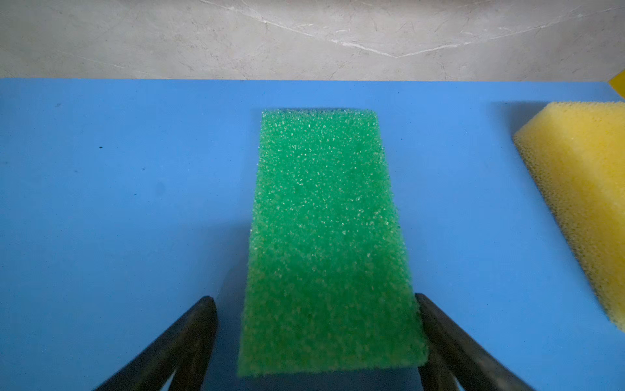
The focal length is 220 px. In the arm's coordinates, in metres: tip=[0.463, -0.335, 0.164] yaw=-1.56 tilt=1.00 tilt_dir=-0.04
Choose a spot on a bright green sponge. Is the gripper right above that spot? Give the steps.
Bright green sponge: pixel (324, 236)
Going straight down, the gripper lands at: (312, 310)
Offset right in the image ≈ 0.004 m
Offset up in the image ≈ 0.025 m
Image right, in the arm's axes = (cos(yaw), sin(yaw)) = (cos(-1.56), sin(-1.56)) = (0.011, -1.000)
Image up, in the arm's axes = (-sin(yaw), cos(yaw)) = (1.000, 0.011)
Move = offset right × image right + offset up × image up = 0.004 × (0.011, -1.000) + 0.025 × (1.000, 0.011) = (0.025, -0.004) m
Goal = tip + move = (0.463, -0.335) + (0.025, -0.004) = (0.488, -0.339) m
Length of the move = √(0.025² + (-0.004)²) = 0.025 m
Lined up (within 0.02 m)? 0.025 ≥ 0.02, so no
